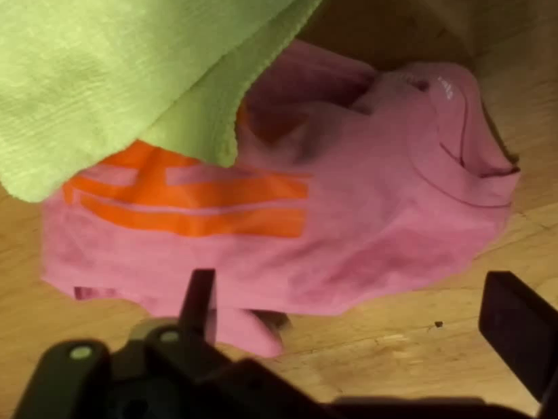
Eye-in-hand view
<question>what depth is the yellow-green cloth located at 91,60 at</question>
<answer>Somewhere near 16.0 cm.</answer>
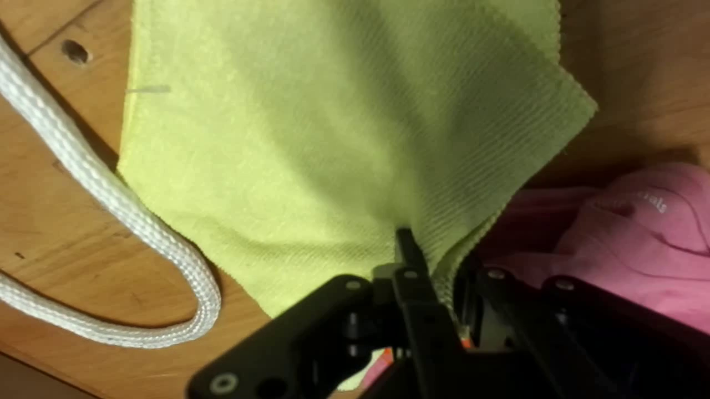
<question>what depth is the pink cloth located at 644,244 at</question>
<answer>Somewhere near 15.2 cm.</answer>
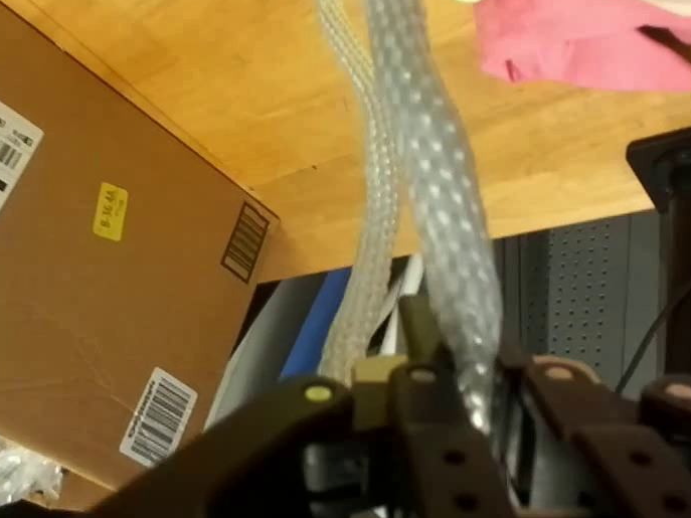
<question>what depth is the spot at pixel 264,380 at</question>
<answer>Somewhere near 160.3 cm.</answer>
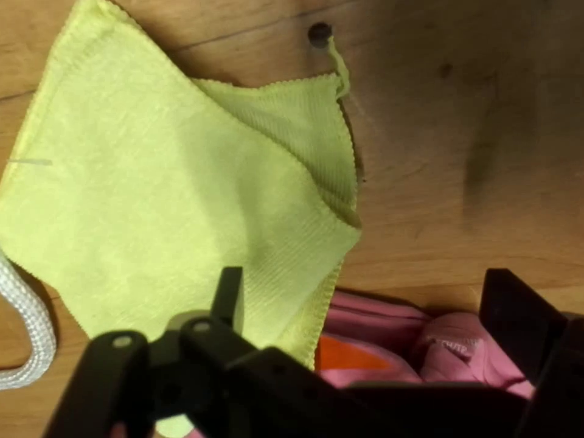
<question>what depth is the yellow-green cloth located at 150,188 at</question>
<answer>Somewhere near 18.3 cm.</answer>
